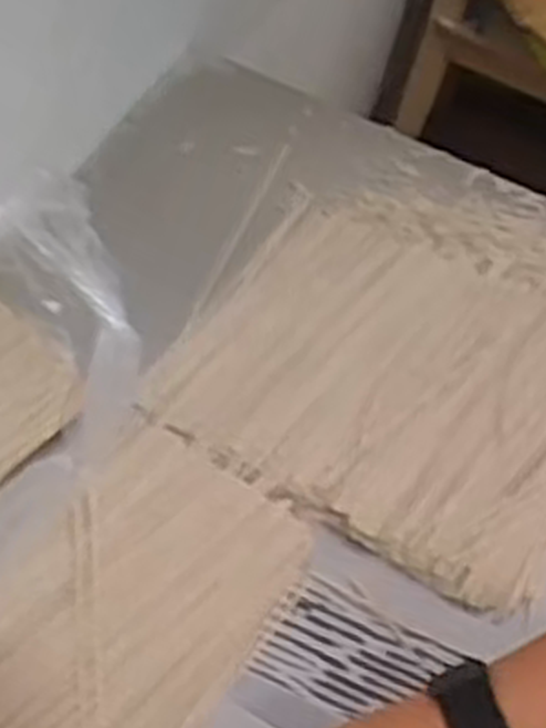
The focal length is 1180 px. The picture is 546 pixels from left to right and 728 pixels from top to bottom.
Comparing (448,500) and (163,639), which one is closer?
(163,639)

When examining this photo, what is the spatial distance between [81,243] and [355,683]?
33.0cm

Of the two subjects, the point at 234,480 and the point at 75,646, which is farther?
the point at 234,480

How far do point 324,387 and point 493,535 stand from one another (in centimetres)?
15.3

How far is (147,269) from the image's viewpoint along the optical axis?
3.359 ft

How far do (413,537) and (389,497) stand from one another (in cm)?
3.0

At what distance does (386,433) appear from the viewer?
81.9 centimetres

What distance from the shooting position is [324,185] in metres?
0.970

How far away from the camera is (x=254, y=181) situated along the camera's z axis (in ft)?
3.312

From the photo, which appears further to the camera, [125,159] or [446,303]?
[125,159]

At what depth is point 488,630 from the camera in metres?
0.765

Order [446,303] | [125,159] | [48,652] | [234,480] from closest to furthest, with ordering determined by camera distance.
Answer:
[48,652]
[234,480]
[446,303]
[125,159]

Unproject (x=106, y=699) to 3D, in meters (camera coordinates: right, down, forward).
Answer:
(-0.098, 0.197, 0.692)

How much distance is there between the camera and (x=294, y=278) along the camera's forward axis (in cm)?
91.8

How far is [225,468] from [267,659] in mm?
131

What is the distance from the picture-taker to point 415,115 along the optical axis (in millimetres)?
1871

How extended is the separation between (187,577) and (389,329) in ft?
0.816

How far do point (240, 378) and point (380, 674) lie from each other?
0.229 m

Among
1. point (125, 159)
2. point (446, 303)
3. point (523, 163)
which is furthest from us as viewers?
point (523, 163)

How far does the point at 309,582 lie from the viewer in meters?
0.764

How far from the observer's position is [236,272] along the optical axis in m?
0.916

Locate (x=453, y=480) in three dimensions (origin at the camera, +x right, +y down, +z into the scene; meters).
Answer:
(0.119, 0.078, 0.807)

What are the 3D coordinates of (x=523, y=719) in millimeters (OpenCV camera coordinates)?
(92, 132, 456)
